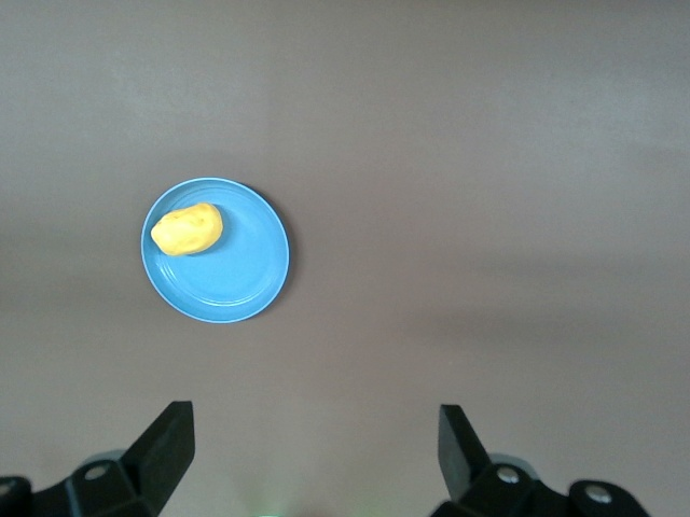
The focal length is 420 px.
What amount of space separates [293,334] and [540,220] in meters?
0.377

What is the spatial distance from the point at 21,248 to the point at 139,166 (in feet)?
0.709

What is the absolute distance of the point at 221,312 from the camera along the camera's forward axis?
58.9cm

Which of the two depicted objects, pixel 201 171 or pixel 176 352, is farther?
pixel 176 352

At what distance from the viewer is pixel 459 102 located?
52.5 cm

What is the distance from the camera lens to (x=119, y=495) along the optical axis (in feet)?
0.316

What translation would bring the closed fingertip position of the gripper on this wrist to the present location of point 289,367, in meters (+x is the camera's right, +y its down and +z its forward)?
(-0.076, 0.100, 0.455)

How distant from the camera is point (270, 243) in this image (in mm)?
570

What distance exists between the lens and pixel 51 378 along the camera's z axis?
633 millimetres

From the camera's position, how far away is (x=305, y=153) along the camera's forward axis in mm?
545

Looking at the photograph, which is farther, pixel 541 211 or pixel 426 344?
pixel 426 344

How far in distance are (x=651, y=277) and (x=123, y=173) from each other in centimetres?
73.6

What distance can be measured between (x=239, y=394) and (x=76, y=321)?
264mm

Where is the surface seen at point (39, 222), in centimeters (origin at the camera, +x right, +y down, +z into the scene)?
(-43.0, -5.3, 57.6)

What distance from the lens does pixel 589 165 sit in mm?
540

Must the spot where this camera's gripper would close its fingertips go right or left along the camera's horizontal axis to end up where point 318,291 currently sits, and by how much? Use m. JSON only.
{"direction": "left", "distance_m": 0.030}

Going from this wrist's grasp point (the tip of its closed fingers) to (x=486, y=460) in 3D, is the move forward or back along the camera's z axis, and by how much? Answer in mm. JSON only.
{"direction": "back", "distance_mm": 50}

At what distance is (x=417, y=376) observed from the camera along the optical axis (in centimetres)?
61.6

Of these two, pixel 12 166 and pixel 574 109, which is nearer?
pixel 574 109

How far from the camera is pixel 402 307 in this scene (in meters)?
0.591

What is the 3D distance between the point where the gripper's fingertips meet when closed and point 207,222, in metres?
0.413

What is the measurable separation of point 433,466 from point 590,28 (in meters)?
0.646

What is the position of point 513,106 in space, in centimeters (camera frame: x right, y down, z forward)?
(21.0, -19.5, 52.5)

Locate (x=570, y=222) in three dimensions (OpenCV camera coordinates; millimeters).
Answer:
(300, -51, 558)

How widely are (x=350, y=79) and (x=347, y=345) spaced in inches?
14.23
